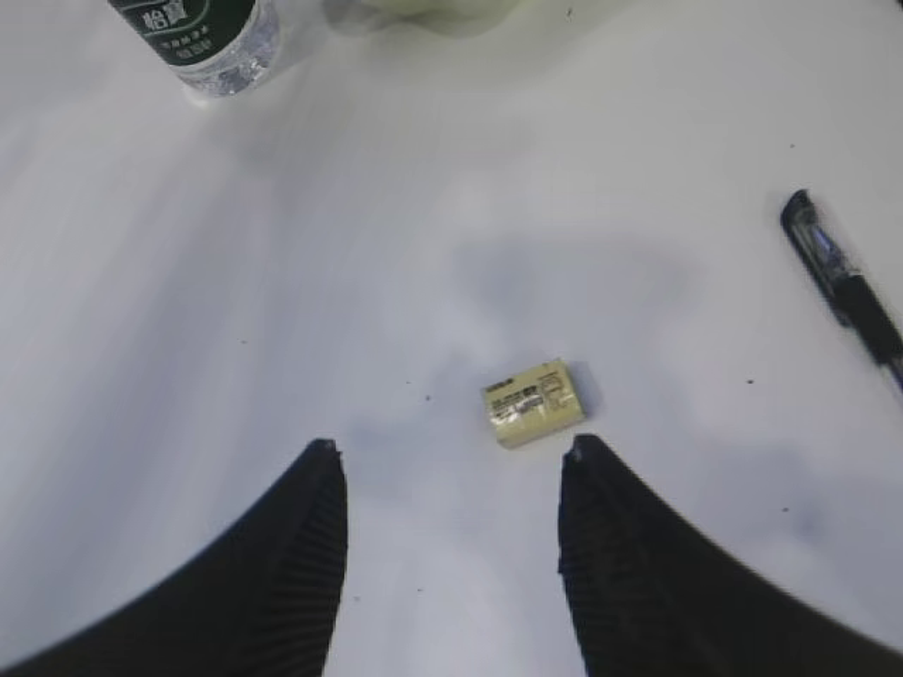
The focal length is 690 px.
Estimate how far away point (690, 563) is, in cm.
7.9
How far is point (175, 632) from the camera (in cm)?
6.5
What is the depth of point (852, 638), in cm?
6.5
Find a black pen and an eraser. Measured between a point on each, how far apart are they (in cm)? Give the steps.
Black pen: at (847, 289), depth ≈ 23.2 cm
Eraser: at (534, 401), depth ≈ 24.6 cm
Gap across the image ≈ 10.9 cm
Depth gap = 24.6 - 23.2 = 1.4 cm
Straight-line distance = √(gap across the image² + depth gap²) = √(10.9² + 1.4²) = 11.0 cm
